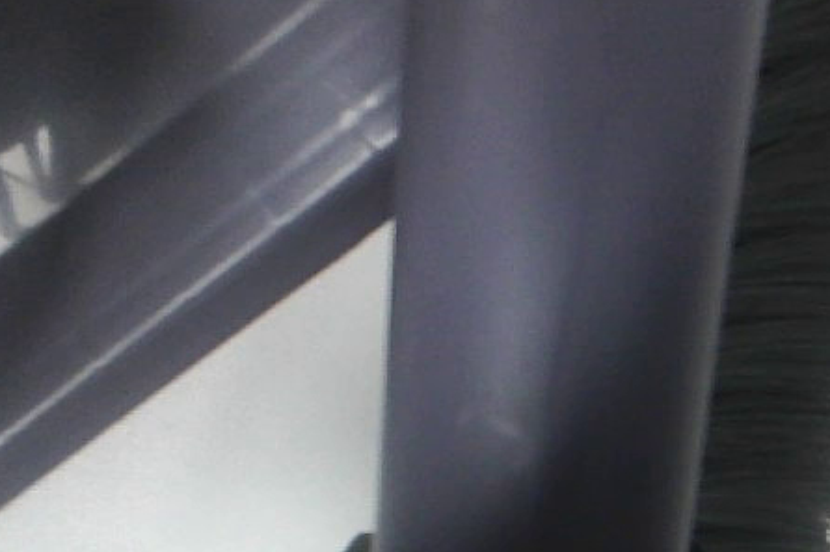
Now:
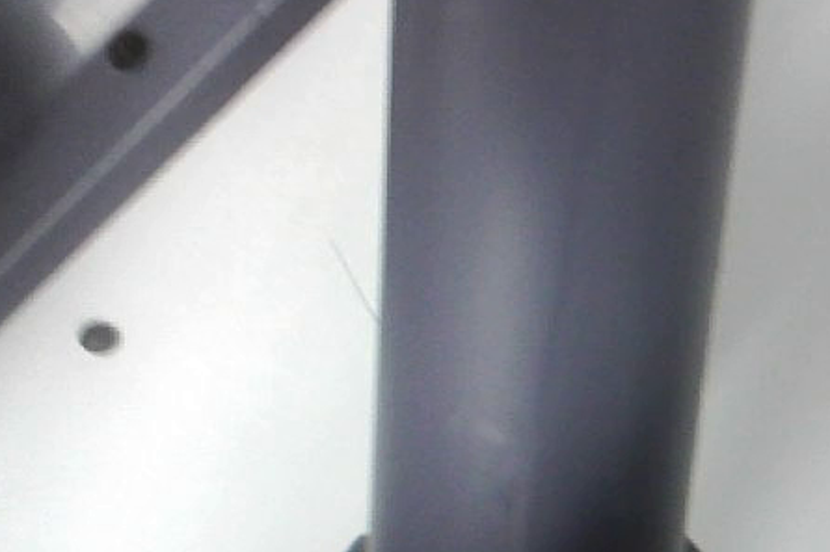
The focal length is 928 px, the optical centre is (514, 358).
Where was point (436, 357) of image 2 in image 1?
moved
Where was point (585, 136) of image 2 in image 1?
moved
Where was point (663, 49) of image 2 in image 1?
moved
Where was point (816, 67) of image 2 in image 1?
out of view
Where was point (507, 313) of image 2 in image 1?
moved
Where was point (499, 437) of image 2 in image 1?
moved
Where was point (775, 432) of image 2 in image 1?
out of view
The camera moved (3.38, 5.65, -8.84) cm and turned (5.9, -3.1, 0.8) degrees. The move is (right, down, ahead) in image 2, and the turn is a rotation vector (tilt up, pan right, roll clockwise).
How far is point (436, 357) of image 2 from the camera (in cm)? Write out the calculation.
Same point in image 1: it moved, so can't triangulate
Estimated depth ≈ 8.3 cm
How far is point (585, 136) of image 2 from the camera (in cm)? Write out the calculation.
Same point in image 1: it moved, so can't triangulate
Estimated depth ≈ 7.7 cm
